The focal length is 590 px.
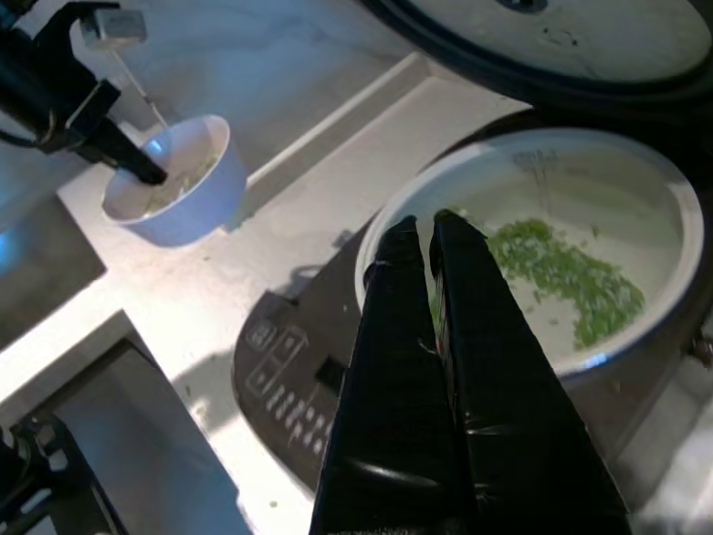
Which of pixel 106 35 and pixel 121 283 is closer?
pixel 106 35

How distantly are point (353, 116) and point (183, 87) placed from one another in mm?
260

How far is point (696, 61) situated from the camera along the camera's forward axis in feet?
1.171

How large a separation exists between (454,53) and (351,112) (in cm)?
45.5

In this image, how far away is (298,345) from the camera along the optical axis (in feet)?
1.276

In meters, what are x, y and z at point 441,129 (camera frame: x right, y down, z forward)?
(0.121, -0.195, 0.833)

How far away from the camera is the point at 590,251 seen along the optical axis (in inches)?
19.58

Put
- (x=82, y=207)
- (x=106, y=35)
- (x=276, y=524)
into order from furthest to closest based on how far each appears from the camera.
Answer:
(x=82, y=207) → (x=276, y=524) → (x=106, y=35)

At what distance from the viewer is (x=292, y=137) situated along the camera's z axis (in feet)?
3.039

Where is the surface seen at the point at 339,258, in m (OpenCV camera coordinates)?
(-0.013, -0.007, 0.486)

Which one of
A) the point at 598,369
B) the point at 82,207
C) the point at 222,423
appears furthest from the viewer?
the point at 82,207

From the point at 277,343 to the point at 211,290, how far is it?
44.0cm

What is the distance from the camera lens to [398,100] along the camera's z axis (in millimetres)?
937

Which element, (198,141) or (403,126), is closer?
(198,141)

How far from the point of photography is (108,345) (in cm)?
86.4

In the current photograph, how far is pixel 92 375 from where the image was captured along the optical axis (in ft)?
2.872

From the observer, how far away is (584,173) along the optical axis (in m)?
0.481

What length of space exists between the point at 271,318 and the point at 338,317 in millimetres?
56

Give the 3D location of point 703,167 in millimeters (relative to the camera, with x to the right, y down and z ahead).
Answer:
(241, -69, 396)

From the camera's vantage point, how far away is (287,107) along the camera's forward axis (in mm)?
901

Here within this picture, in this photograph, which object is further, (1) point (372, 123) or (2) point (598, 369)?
(1) point (372, 123)

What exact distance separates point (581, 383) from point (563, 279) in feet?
0.617

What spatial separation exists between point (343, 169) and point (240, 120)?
0.540 feet
